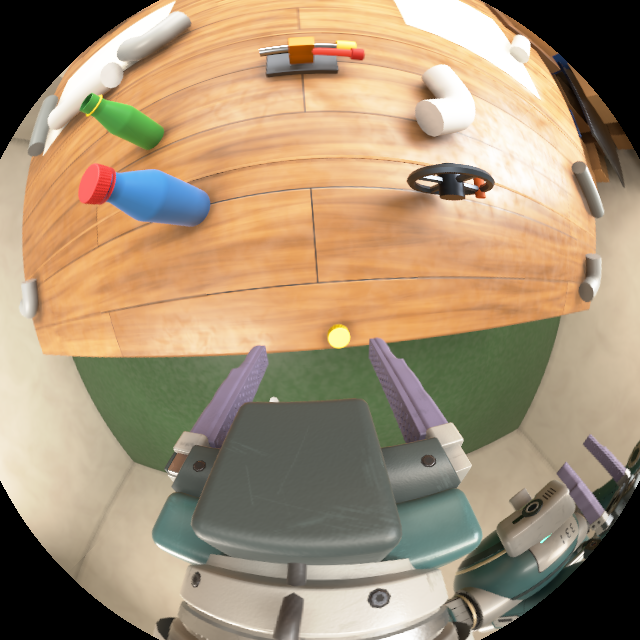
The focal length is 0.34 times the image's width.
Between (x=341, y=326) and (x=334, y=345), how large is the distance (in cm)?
3.1

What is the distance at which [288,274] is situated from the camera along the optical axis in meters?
0.30

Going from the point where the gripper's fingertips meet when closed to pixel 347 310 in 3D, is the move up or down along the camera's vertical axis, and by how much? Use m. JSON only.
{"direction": "up", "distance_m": 0.039}

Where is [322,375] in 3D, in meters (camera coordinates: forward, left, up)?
(1.230, -0.015, -0.324)

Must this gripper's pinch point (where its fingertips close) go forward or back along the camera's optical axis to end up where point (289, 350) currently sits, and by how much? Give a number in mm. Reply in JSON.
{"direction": "forward", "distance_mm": 177}

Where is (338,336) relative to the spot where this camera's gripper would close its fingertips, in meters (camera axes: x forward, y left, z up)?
(0.155, -0.030, 0.000)

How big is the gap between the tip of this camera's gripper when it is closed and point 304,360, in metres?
1.05

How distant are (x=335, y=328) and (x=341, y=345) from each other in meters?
0.03

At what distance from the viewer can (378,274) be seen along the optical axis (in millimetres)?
310

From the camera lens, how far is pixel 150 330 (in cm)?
31.9

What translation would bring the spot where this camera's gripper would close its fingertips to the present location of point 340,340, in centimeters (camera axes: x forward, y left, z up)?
(15.7, -3.3, -0.6)

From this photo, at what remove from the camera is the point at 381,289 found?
0.32 metres

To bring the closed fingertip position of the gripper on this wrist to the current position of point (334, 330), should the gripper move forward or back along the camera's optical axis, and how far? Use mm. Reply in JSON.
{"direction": "forward", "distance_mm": 151}

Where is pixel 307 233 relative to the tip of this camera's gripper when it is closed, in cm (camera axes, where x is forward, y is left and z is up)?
(12.0, 1.6, 14.7)

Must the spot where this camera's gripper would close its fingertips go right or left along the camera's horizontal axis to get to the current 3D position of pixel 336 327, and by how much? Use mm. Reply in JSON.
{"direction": "right", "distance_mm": 26}

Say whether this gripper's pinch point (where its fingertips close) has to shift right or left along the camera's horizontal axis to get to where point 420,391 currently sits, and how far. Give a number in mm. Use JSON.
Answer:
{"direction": "right", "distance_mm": 51}

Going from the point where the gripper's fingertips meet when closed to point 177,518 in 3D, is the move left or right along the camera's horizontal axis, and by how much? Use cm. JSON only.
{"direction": "left", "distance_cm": 3.4}

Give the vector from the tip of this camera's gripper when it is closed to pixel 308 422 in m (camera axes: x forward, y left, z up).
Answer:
(-0.126, 0.001, 0.004)

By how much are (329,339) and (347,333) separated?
1.12 inches

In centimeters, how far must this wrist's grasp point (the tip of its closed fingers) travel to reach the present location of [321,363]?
106.0
